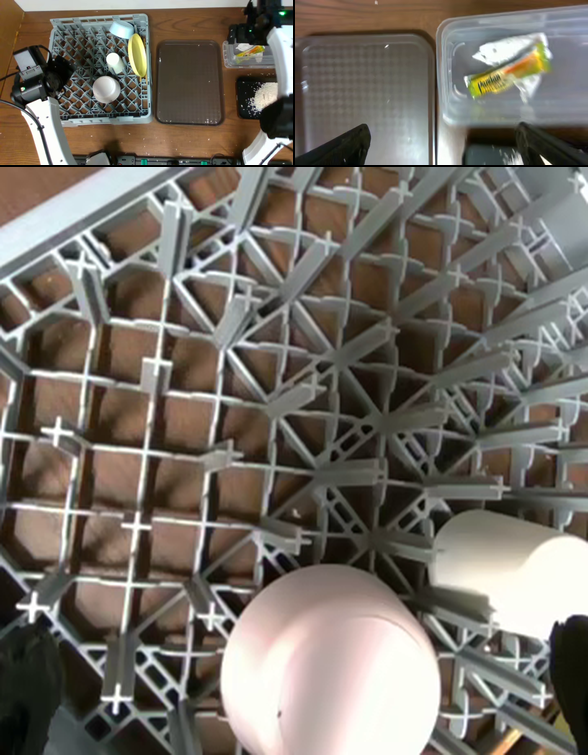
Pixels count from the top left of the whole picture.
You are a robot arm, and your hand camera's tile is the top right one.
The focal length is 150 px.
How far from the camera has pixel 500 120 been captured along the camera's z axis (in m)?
0.283

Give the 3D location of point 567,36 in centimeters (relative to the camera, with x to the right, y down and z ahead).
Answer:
(22.6, -8.1, 26.0)

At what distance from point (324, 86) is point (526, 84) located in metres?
0.399

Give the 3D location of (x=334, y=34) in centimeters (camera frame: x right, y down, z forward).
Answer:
(-21.6, -9.8, 30.2)

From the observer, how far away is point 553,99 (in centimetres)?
27.0

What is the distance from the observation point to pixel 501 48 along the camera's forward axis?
0.813ft

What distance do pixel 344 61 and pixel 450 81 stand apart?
0.726 ft

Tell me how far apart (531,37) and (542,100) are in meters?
0.120

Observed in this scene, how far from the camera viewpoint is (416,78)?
29.2 centimetres

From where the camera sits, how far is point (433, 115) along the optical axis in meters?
0.294

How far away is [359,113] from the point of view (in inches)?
12.12

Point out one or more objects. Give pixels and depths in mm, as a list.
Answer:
- wrapper [508, 72]: 252 mm

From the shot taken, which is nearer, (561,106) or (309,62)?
(561,106)

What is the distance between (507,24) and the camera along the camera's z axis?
26.8 cm

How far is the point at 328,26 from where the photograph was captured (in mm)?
302

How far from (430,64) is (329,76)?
0.217m

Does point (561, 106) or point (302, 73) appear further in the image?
point (302, 73)
